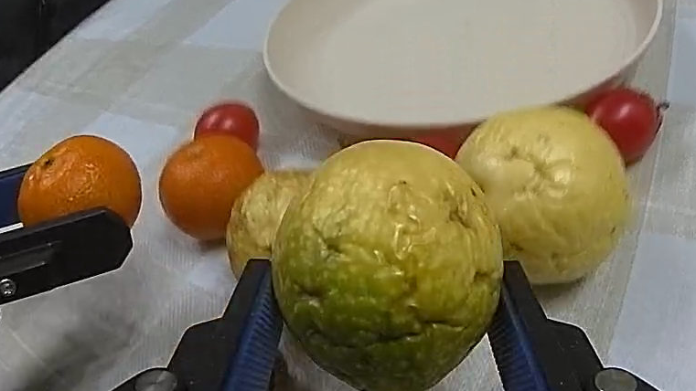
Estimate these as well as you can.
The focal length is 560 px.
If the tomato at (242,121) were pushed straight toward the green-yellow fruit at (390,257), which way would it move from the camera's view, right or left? Right
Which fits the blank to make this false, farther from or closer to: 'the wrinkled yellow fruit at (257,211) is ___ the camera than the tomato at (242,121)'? Farther from
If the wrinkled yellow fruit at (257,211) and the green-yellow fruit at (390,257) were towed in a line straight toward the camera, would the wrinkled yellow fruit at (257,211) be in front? No
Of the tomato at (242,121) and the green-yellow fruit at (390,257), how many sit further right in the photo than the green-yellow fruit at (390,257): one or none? None
